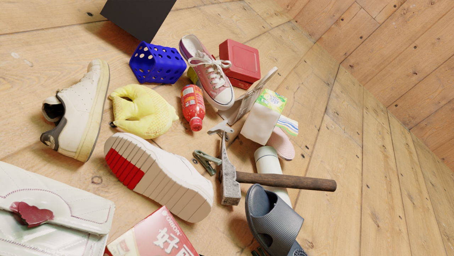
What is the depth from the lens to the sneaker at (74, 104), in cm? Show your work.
Edge pixels: (100, 59), (80, 161)
Actual size across the view ≈ 19.7 cm
Apparent size = √((100 − 80)² + (161 − 59)²) = 104 px
Focal length ≈ 330 px
Depth = focal length × actual size ÷ apparent size = 330 × 19.7 ÷ 104 = 62.5 cm
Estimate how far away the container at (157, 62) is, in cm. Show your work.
Edge pixels: (129, 64), (186, 64)
Actual size across the view ≈ 15.4 cm
Apparent size = 186 − 129 = 57 px
Depth = focal length × actual size ÷ apparent size = 330 × 15.4 ÷ 57 = 89.2 cm
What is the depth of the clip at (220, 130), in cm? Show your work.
Edge pixels: (207, 133), (227, 120)
Actual size across the view ≈ 6.7 cm
Apparent size = √((227 − 207)² + (133 − 120)²) = 24 px
Depth = focal length × actual size ÷ apparent size = 330 × 6.7 ÷ 24 = 92.1 cm
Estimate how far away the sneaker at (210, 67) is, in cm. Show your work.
Edge pixels: (182, 37), (233, 103)
Actual size across the view ≈ 23.3 cm
Apparent size = √((233 − 182)² + (103 − 37)²) = 83 px
Depth = focal length × actual size ÷ apparent size = 330 × 23.3 ÷ 83 = 92.6 cm
